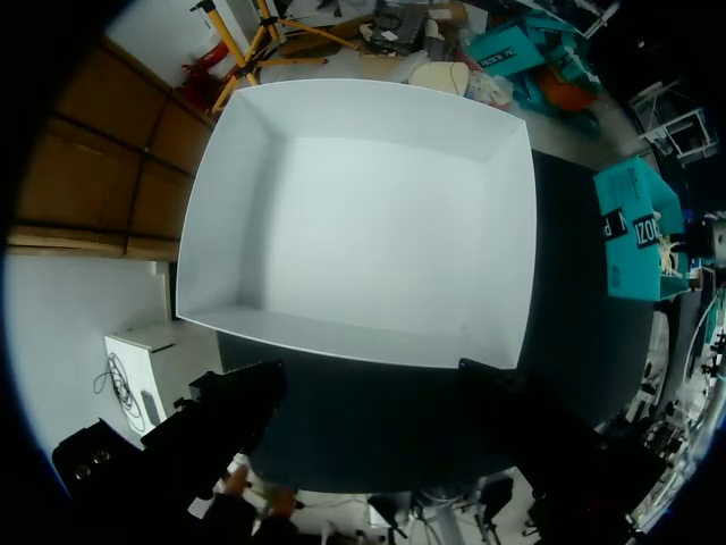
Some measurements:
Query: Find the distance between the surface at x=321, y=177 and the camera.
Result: about 33.8 cm
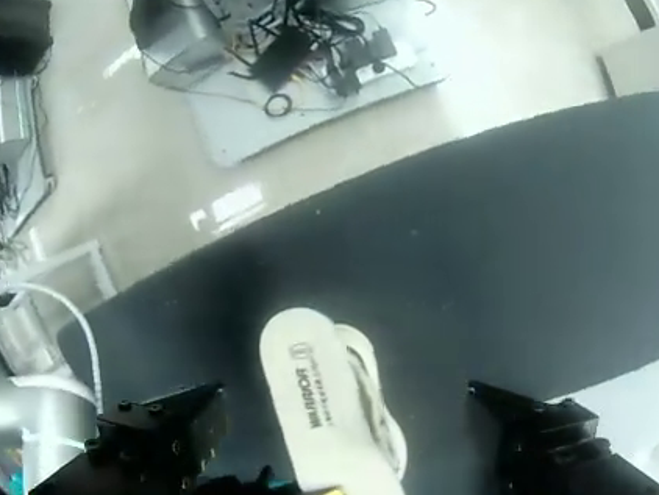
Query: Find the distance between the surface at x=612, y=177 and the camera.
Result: about 26.6 cm
